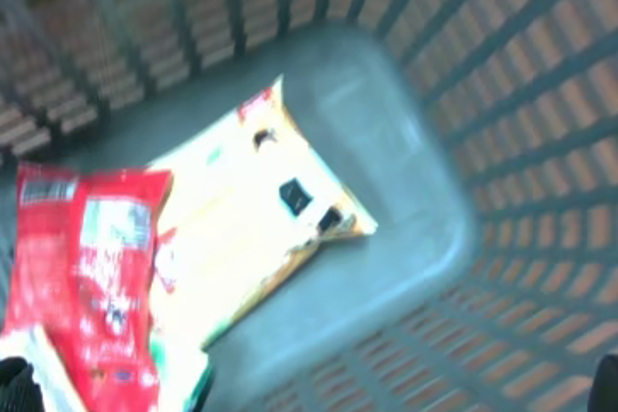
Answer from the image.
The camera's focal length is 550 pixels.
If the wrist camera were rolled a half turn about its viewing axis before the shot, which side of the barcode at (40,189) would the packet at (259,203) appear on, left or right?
left

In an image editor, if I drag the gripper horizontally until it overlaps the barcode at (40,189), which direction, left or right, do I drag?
left

